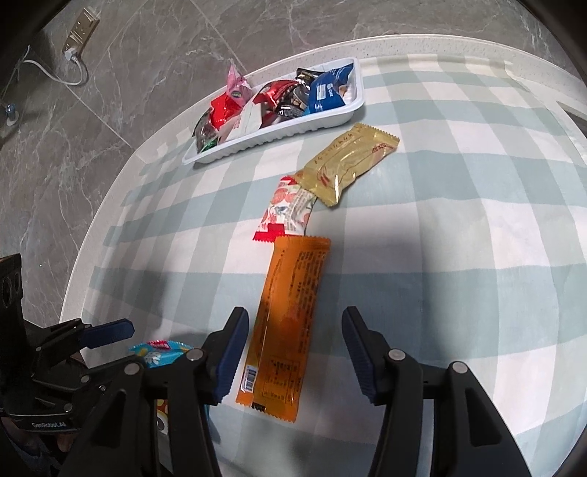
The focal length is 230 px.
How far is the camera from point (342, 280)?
0.144 meters

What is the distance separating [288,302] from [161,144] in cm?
60.1

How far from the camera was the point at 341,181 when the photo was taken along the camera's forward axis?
15.8 cm

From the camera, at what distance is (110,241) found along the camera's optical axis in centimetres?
39.8

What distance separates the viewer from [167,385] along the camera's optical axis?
6.1 cm

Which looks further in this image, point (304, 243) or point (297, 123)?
point (297, 123)

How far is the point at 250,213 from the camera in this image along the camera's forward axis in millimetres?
211

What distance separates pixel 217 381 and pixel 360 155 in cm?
17.2

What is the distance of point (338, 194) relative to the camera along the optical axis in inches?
6.19

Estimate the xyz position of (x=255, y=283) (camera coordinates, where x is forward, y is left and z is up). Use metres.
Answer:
(0.173, 0.031, -0.025)

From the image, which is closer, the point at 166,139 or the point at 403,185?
the point at 403,185

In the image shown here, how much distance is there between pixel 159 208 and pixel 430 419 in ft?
1.392

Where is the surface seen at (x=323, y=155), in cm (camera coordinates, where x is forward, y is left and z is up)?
(16.7, -2.3, 7.8)

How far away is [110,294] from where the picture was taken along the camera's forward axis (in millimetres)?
297

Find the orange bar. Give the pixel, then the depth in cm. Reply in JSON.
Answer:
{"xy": [284, 323], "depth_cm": 14.0}

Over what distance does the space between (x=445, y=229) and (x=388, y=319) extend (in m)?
0.072

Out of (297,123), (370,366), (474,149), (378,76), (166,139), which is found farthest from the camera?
(166,139)

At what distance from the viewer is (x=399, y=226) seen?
14.1 centimetres
